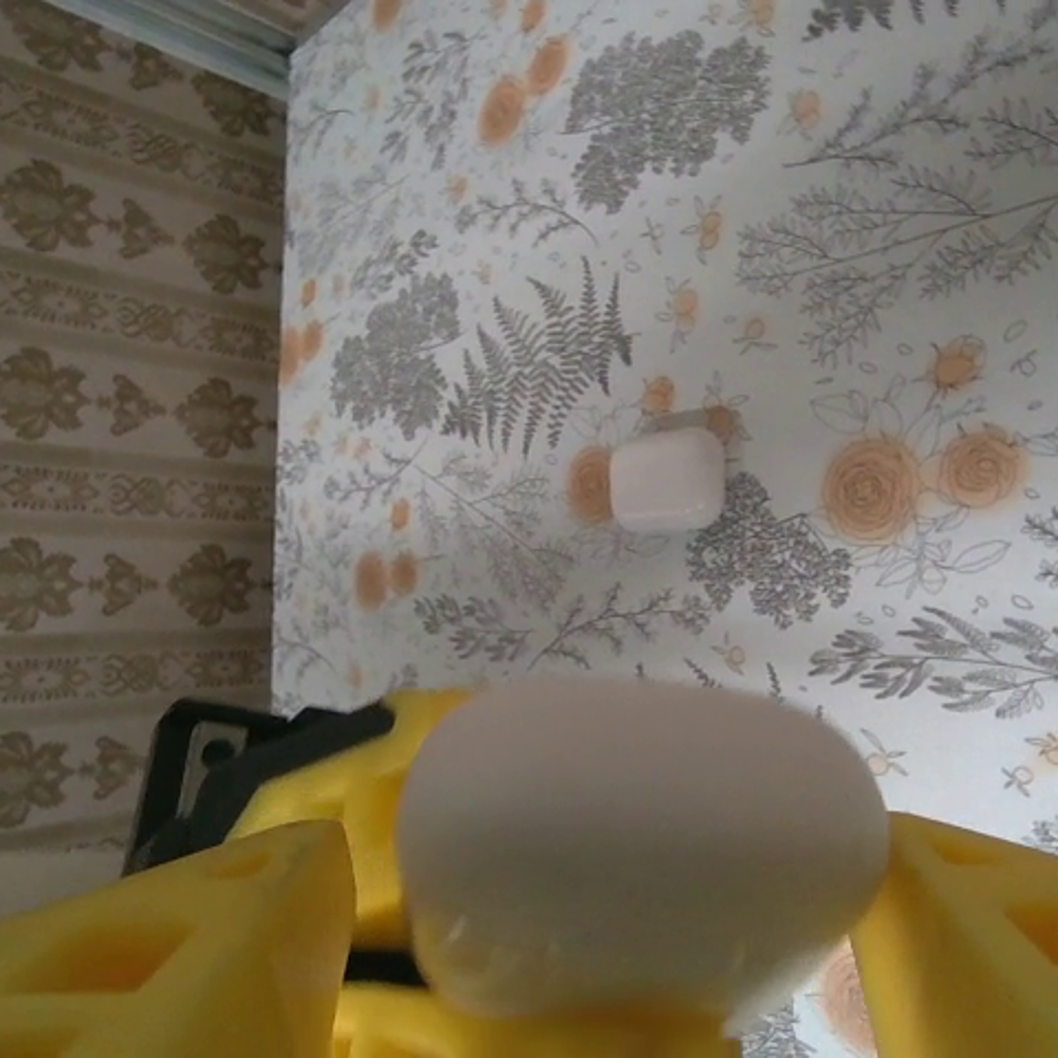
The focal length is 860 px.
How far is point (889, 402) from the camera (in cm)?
32.7
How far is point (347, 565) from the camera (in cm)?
60.2
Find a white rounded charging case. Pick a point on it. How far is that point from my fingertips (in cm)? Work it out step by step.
Where the fingertips would meet: at (599, 856), depth ≈ 9.3 cm
White rounded charging case: at (627, 847), depth ≈ 7.7 cm
Forward = object depth - fingertip depth = 7.7 - 9.3 = -1.6 cm
Right of the fingertips ≈ 0.2 cm
Down from the fingertips ≈ -0.7 cm
Distance = √(forward² + right² + down²) = √((-1.6)² + 0.2² + (-0.7)²) = 1.8 cm
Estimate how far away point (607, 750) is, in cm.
8.0
